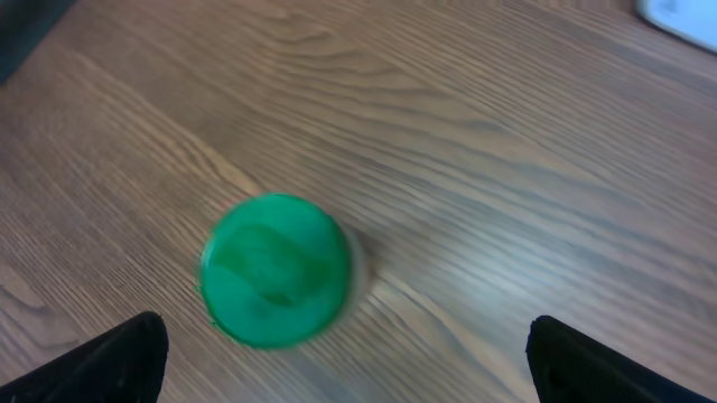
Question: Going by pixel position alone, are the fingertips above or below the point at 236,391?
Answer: In the image, the fingertips are above the point at 236,391.

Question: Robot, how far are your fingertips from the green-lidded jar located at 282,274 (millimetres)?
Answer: I estimate 64 millimetres.

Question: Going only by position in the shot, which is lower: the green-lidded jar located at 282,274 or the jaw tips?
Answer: In the shot, the jaw tips appear lower than the green-lidded jar located at 282,274.

